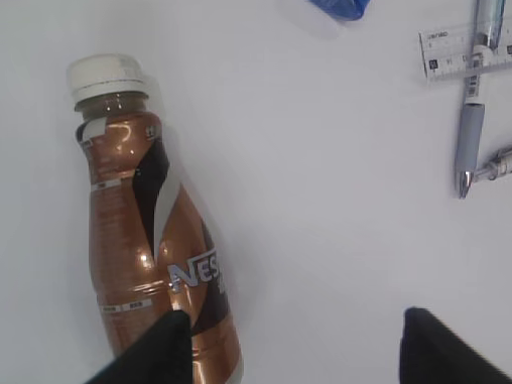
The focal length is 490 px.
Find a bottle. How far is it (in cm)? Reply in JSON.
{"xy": [152, 255], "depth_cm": 21.2}
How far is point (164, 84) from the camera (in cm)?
25.9
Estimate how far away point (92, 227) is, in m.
0.219
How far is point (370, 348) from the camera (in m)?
0.297
